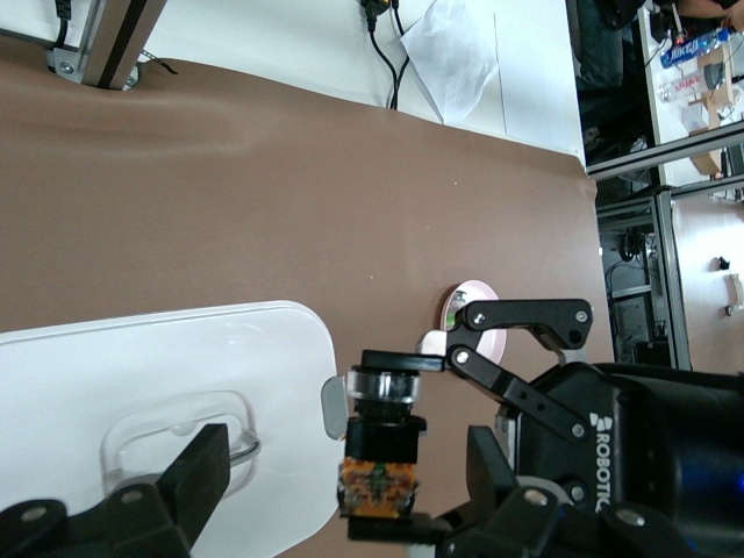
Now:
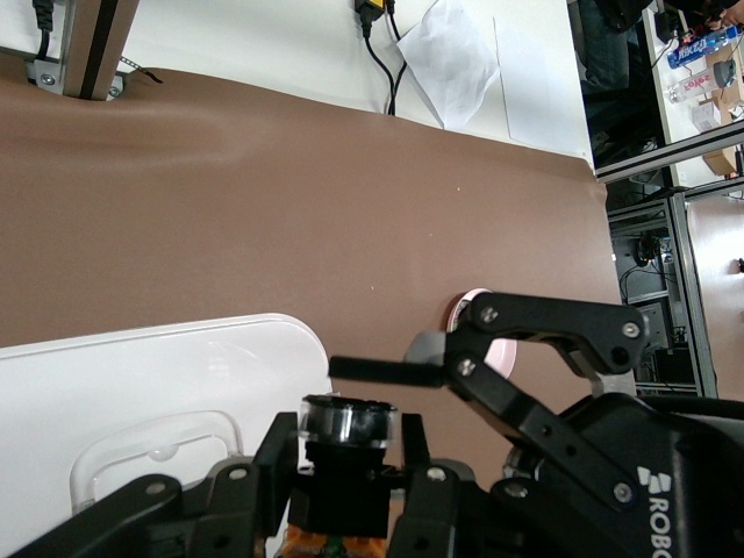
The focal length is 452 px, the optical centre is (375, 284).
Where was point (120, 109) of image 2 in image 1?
[136, 99]
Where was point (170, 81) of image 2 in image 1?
[184, 73]
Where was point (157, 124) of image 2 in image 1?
[171, 114]
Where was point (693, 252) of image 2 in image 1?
[676, 249]
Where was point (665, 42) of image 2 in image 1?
[659, 41]
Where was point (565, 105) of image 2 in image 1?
[560, 103]
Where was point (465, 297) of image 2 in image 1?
[459, 287]
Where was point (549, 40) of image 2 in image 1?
[547, 37]
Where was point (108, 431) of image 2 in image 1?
[135, 407]
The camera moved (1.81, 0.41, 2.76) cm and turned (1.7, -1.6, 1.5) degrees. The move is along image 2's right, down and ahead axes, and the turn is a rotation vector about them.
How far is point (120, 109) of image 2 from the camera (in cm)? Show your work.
Same point in image 1: (136, 99)
Lens distortion: small
Without the rotation = (136, 99) rotated by (-1.7, 1.6, -1.5) degrees = (150, 123)
Shift in x = 150 - 120 = 30 px
Pixels from centre = 150 - 375 = -225 px
Depth = (focal length * move right - pixels from centre * move ahead) / shift = (452 * 1.81 - (-225) * 2.76) / 30 = (818.12 - (-621)) / 30 = 1439.12 / 30 = 48.0 cm
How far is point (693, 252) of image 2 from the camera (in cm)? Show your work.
Same point in image 1: (676, 249)
Lens distortion: small
Without the rotation = (676, 249) rotated by (-1.7, 1.6, -1.5) degrees = (693, 254)
Shift in y = 254 - 252 = 2 px, too small to triangulate
Estimated depth ≈ 160.2 cm
